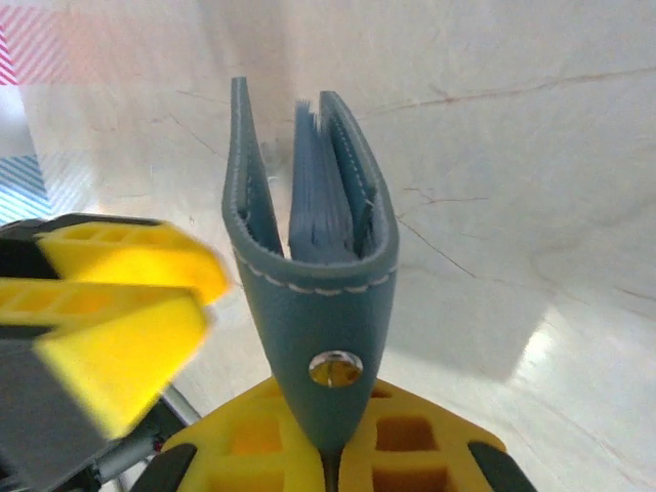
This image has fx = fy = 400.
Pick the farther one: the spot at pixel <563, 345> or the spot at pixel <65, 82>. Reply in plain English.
The spot at pixel <65, 82> is further away.
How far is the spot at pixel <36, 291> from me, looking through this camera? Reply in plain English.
The depth is 11 centimetres.
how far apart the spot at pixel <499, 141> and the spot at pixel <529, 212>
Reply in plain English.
They're about 2 centimetres apart.
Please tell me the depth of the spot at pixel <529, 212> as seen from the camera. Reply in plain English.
10 centimetres.
